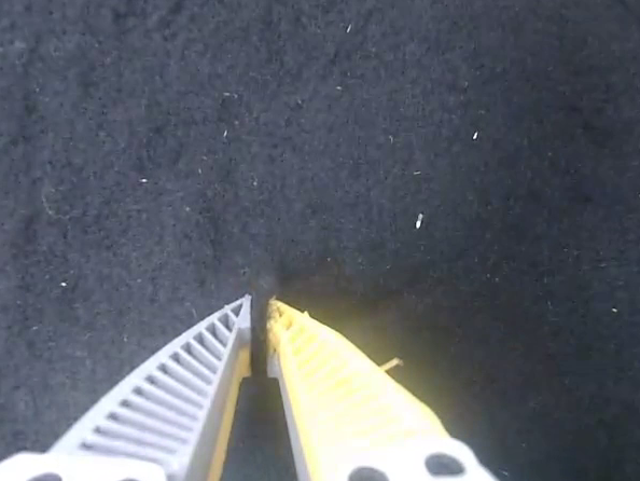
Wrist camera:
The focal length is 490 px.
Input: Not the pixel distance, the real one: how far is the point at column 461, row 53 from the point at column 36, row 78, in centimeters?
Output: 12.2 cm.
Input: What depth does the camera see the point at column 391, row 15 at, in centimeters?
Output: 13.9 cm.
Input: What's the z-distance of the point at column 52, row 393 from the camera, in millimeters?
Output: 128 mm.
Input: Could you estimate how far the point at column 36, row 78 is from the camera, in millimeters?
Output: 139 mm.
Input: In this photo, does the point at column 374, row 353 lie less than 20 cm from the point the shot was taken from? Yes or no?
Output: Yes.
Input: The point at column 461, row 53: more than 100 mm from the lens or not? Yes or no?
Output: Yes.
